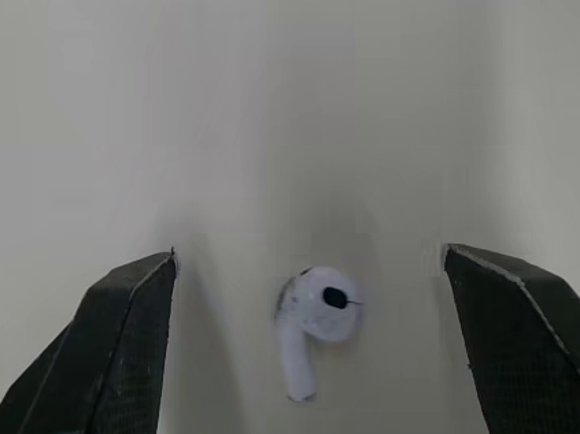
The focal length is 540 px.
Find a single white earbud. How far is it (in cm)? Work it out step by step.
Location: (311, 311)
Opposite edges: (282, 366), (342, 272)
Apparent span = √((342 − 282)² + (366 − 272)²) = 112 px
Actual span ≈ 2.2 cm
Distance = focal length × actual span / apparent span = 540 × 2.2 / 112 = 10.6 cm
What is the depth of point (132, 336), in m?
0.074
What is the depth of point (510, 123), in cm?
10.8
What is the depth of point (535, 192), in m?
0.110
